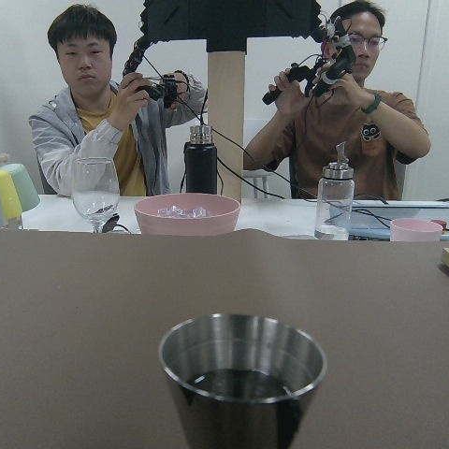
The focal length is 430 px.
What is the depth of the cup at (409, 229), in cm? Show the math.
Actual size ≈ 8.1 cm
Edges: (390, 229), (442, 229)
Apparent size = 442 - 390 = 52 px
Distance from the camera = focal length * actual size / apparent size = 430 * 8.1 / 52 = 67.0 cm
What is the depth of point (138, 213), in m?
0.749
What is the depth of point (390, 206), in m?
1.004
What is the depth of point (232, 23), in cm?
105.5
